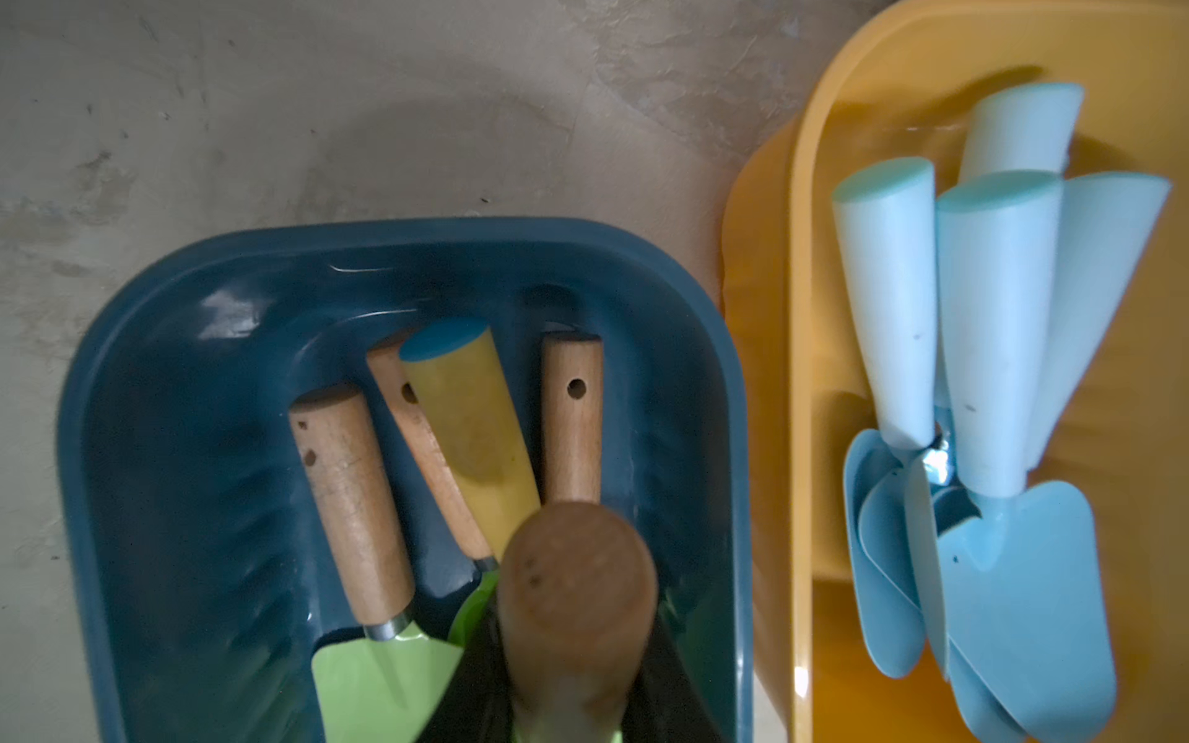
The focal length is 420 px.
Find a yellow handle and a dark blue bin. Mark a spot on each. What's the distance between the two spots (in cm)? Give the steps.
Yellow handle: at (448, 357), depth ≈ 10.5 cm
Dark blue bin: at (254, 318), depth ≈ 12.4 cm
Difference across the image ≈ 6.5 cm
Depth difference = 12.4 − 10.5 = 1.9 cm
Total distance = √(difference across the image² + depth difference²) = √(6.5² + 1.9²) = 6.8 cm
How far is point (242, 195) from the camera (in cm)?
14.7
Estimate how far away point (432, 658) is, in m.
0.16
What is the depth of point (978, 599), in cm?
16.0
